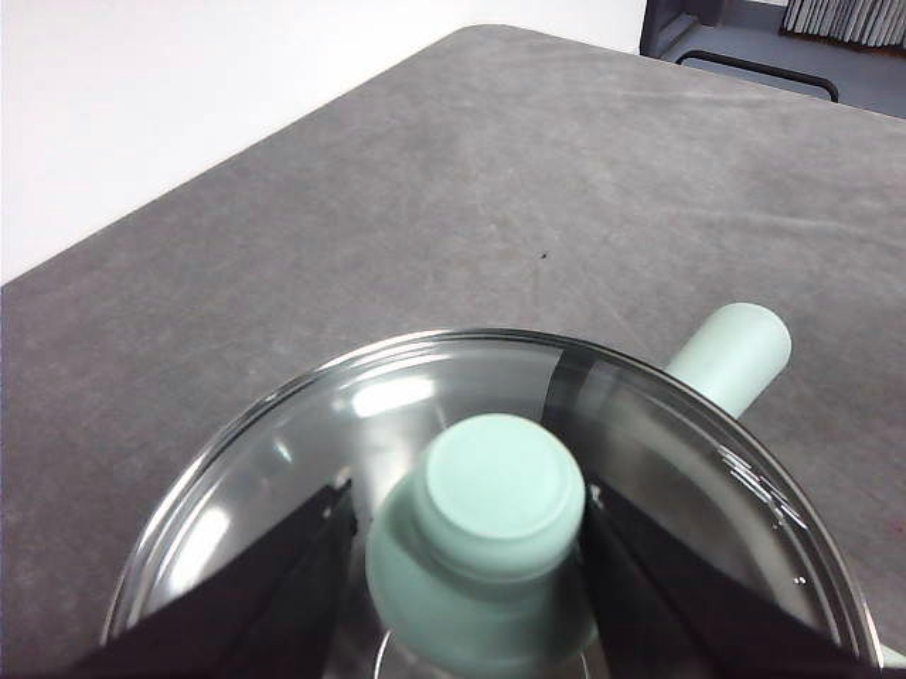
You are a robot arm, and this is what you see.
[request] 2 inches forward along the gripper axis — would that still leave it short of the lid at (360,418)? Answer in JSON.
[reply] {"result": true}
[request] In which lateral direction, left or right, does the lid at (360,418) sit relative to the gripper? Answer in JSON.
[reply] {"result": "left"}
